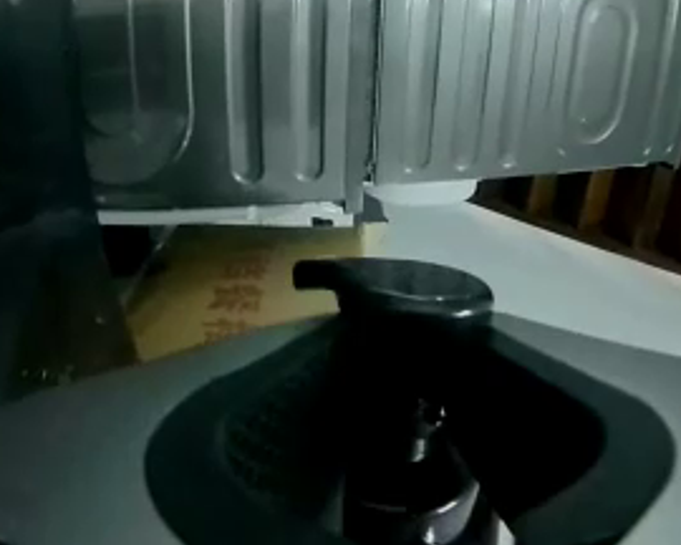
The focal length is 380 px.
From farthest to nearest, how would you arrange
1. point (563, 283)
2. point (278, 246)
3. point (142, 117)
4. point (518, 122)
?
point (563, 283) → point (278, 246) → point (518, 122) → point (142, 117)

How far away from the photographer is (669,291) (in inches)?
57.37

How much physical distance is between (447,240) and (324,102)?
4.998 feet

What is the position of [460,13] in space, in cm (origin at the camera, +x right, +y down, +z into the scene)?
(17.5, -37.7, 45.3)

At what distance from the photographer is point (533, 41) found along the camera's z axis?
19.41 inches

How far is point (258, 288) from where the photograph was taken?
72.3 cm

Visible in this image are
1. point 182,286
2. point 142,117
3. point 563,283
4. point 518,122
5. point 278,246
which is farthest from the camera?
point 563,283

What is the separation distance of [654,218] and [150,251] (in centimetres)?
194.0

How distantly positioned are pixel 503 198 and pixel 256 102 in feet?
5.802

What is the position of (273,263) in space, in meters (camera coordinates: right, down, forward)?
(-0.133, -0.015, 0.781)

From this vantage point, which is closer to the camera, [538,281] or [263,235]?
[263,235]

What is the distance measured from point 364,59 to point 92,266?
422 millimetres

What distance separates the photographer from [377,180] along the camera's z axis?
1.994ft

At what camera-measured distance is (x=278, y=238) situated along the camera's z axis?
87.2 centimetres

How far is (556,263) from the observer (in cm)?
171.0

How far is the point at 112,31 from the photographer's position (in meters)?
0.409

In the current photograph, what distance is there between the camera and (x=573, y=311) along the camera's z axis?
1.458 m

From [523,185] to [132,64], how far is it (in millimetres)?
1816

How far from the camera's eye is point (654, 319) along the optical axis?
4.458ft

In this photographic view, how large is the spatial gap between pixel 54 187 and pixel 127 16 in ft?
1.032

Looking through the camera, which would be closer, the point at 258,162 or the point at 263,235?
the point at 258,162

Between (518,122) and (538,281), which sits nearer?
(518,122)

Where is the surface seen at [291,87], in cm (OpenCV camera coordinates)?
(-7.6, -25.4, 49.2)
